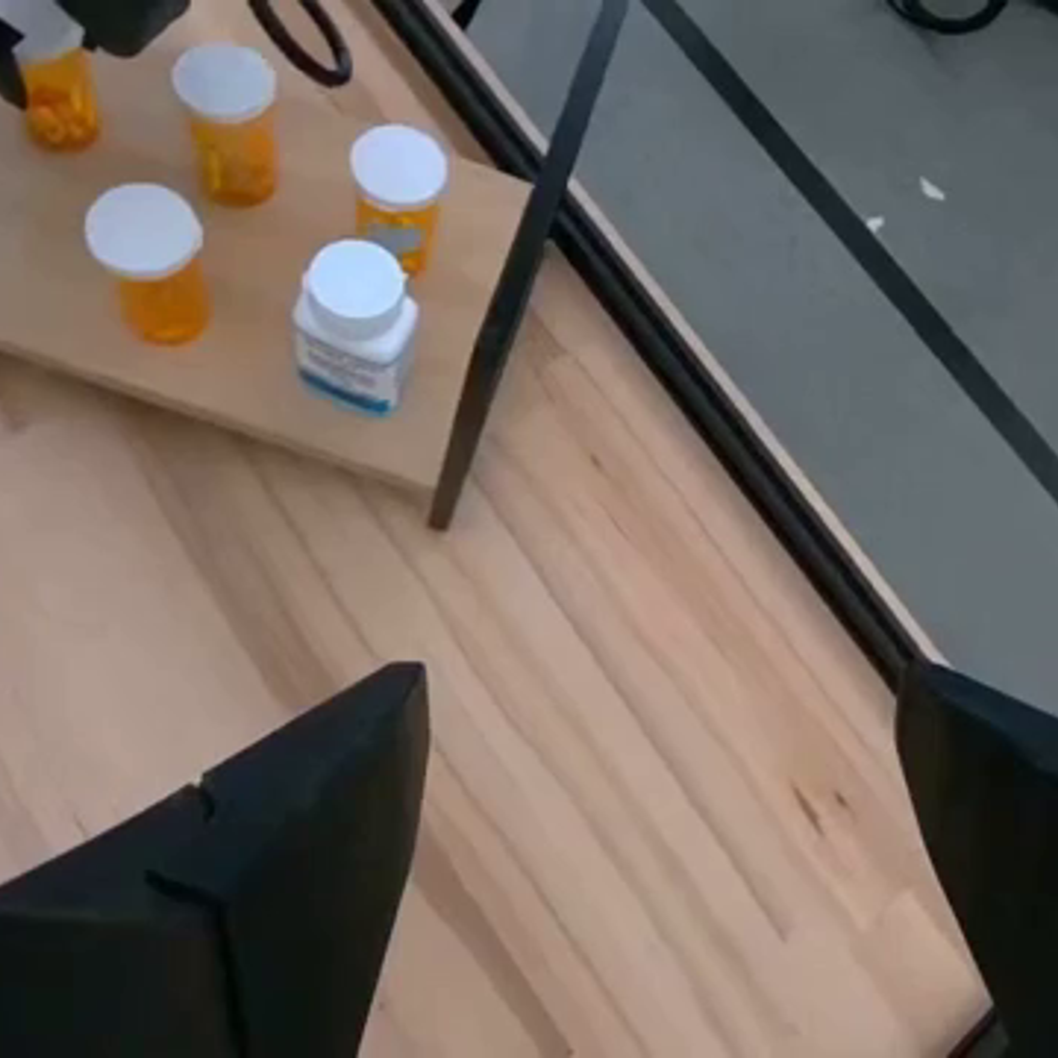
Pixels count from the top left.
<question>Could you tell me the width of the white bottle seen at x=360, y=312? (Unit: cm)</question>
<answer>5.1 cm</answer>
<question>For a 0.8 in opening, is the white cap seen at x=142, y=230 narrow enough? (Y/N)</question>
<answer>N</answer>
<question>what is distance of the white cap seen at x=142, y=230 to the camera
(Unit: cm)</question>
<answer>40.2 cm</answer>
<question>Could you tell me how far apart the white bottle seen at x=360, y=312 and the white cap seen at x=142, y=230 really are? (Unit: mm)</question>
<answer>102 mm</answer>
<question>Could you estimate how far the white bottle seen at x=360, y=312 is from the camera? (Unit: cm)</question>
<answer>39.3 cm</answer>
